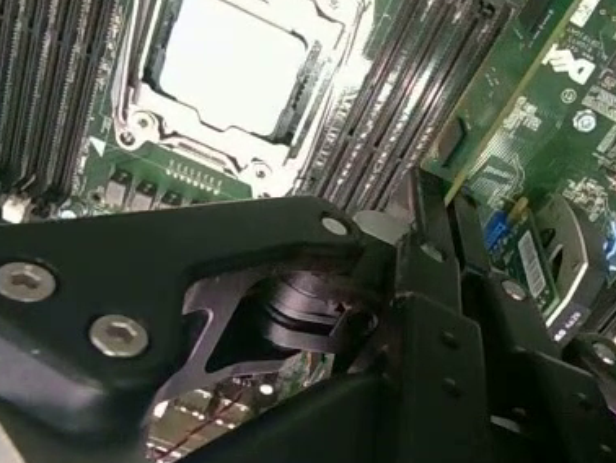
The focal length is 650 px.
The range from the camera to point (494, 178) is 24.2 cm.
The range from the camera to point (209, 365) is 9.9 cm.
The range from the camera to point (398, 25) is 21.7 cm.
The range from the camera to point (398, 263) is 12.0 cm.
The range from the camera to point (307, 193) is 25.6 cm.
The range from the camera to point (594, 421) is 8.6 cm.
